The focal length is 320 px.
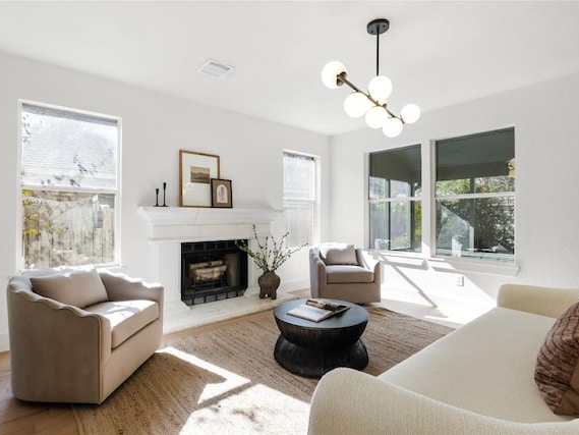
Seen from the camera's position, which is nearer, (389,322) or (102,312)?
(102,312)

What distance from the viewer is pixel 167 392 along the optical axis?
2.10 meters

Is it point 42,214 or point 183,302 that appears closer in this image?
point 42,214

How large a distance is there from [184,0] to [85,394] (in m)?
2.59

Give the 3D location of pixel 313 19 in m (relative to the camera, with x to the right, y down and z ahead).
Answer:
(0.18, -1.44, 2.34)

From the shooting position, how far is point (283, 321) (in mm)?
2361

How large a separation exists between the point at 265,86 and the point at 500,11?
2163mm

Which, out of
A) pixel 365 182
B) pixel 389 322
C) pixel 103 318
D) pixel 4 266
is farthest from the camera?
pixel 365 182

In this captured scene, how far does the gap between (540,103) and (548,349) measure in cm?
337

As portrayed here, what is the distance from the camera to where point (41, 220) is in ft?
9.98

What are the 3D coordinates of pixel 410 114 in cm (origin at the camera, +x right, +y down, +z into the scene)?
(96, -81, 255)

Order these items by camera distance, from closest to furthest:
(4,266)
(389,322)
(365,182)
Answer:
1. (4,266)
2. (389,322)
3. (365,182)

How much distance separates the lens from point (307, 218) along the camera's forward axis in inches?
215

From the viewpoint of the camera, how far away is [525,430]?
77 centimetres

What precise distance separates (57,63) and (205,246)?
241 cm

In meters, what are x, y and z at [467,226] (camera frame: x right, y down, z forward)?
(2.30, 0.12, 4.17)

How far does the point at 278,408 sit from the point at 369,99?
209 cm

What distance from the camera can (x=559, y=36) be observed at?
8.53 feet

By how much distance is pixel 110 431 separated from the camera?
172cm

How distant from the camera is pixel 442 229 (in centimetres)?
443

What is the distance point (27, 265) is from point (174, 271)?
1358 millimetres

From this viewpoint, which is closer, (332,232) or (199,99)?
(199,99)

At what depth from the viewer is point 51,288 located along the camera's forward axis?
219 cm
